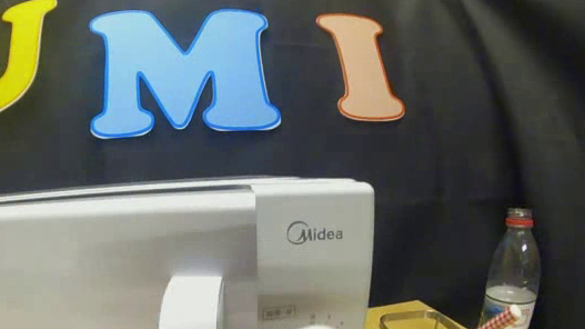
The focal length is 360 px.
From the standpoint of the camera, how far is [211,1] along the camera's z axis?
0.670 m

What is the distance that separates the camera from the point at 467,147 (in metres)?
0.734

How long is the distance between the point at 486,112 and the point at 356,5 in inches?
15.43

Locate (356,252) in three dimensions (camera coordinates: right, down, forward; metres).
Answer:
(0.037, 0.053, 0.193)

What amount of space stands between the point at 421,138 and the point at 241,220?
688mm

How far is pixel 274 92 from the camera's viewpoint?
2.175 feet

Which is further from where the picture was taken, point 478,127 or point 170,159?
point 478,127

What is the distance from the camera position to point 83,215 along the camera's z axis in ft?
0.374

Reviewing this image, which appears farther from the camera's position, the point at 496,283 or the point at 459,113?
the point at 459,113

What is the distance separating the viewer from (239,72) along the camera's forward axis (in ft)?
2.133

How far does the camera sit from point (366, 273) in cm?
19.5

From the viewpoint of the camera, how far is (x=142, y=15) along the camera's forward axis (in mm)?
622

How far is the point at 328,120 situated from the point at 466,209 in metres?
0.357

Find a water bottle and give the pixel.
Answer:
[505,299]

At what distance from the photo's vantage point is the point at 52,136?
53.3 centimetres

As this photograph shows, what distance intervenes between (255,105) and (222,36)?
0.174m

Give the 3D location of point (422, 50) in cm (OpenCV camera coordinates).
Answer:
(31.3, -31.4, 77.6)

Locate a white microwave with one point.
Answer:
(52,321)

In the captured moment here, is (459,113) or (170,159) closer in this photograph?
(170,159)
